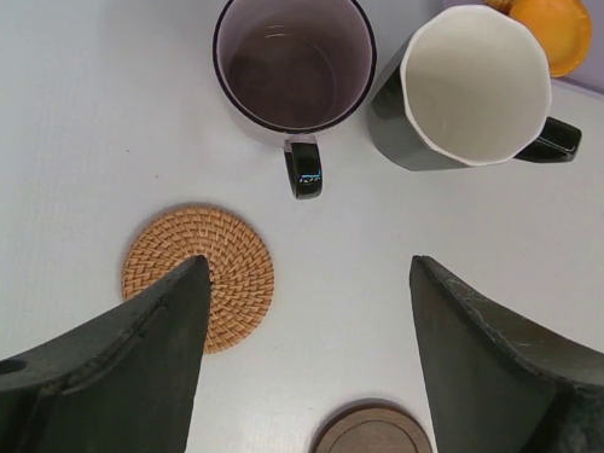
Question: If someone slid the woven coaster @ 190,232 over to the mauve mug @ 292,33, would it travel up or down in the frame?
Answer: Up.

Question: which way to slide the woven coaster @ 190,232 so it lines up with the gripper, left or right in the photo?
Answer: Right.

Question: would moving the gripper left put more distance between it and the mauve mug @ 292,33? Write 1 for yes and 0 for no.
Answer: 0

